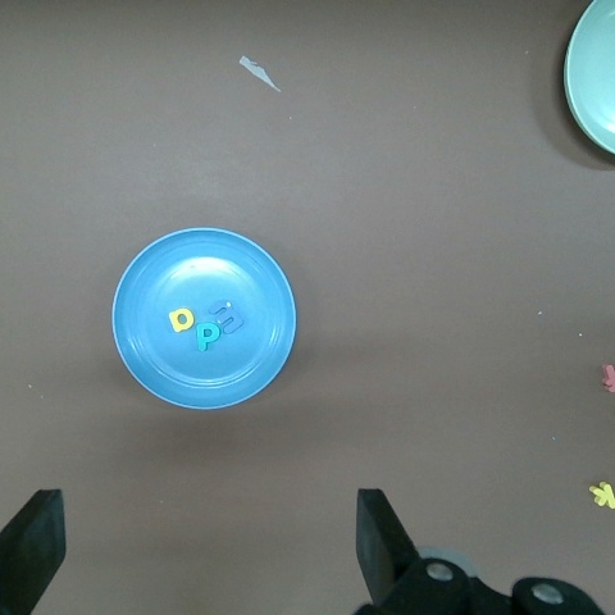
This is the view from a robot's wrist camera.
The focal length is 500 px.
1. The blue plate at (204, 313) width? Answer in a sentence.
It's about 19.7 centimetres across.
